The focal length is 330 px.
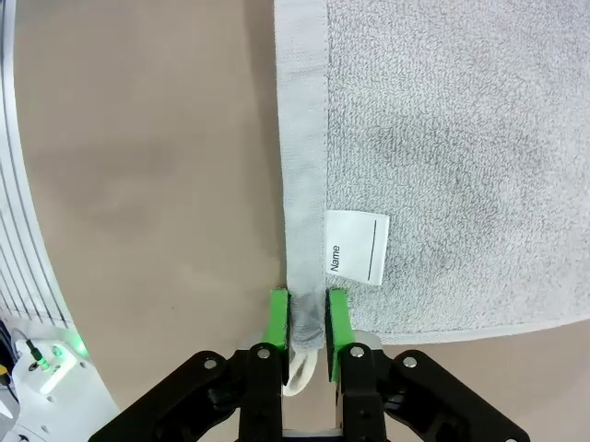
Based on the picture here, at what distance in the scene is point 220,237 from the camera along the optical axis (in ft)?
0.483

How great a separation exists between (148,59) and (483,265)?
0.176 metres

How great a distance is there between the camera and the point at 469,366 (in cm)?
16.8

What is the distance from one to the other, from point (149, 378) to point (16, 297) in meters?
0.386

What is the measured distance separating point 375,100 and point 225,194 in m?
0.072

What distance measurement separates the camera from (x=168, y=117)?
12.7 centimetres

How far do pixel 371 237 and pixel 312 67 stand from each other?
73mm

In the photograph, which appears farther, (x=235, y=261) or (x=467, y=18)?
(x=235, y=261)

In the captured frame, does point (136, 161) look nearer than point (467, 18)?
No

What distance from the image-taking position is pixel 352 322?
0.149 m

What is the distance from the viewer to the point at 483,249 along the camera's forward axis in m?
0.138

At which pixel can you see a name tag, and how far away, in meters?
[357,248], 0.140 meters

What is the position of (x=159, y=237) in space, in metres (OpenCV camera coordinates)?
(-0.065, 0.004, 0.150)

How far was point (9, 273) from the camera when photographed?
36.2cm

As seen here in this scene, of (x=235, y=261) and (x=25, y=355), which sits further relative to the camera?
(x=25, y=355)

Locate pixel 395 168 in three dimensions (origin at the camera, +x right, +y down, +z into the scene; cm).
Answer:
(4.0, -2.4, 12.8)

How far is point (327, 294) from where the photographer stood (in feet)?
0.477

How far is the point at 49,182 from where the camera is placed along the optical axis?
144mm
